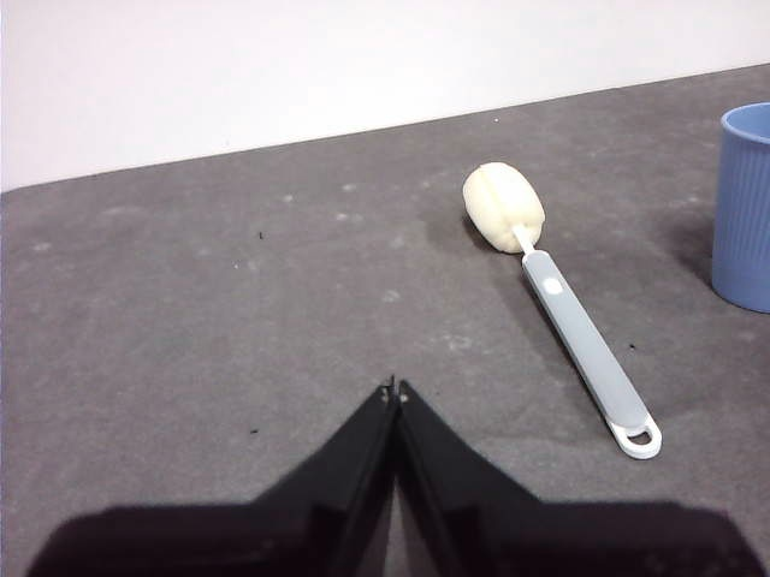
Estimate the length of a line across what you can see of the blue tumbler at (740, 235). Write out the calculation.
Physical size ≈ 11.9 cm
Endpoints: (740, 107), (740, 307)
Size in pixels = 307 - 107 = 200 px
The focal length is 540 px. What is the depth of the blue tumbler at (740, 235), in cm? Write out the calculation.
Distance from the camera = focal length * physical size / size in pixels = 540 * 11.9 / 200 = 32.1 cm
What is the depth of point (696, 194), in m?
0.48
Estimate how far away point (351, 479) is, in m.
0.09
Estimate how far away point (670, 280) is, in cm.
37.2
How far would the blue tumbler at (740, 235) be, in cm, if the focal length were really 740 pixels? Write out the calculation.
Distance from the camera = focal length * physical size / size in pixels = 740 * 11.9 / 200 = 44.0 cm
